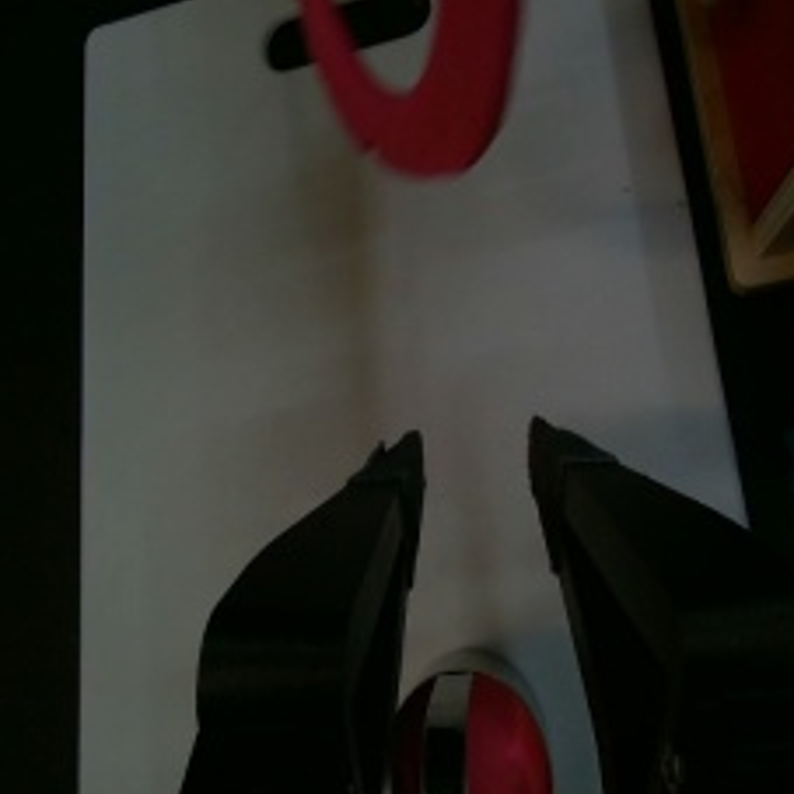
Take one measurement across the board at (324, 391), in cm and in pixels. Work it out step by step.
Physical span ≈ 26.5 cm
Edge pixels: (85, 391), (722, 391)
Apparent span = 722 − 85 = 637 px
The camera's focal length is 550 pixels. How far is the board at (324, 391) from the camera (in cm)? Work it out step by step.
Distance = focal length × physical span ÷ apparent span = 550 × 26.5 ÷ 637 = 22.9 cm
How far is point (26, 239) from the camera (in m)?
0.257
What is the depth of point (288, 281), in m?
0.234
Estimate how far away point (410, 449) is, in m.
0.130
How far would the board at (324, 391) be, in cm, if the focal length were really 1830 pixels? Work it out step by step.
Distance = focal length × physical span ÷ apparent span = 1830 × 26.5 ÷ 637 = 76.1 cm
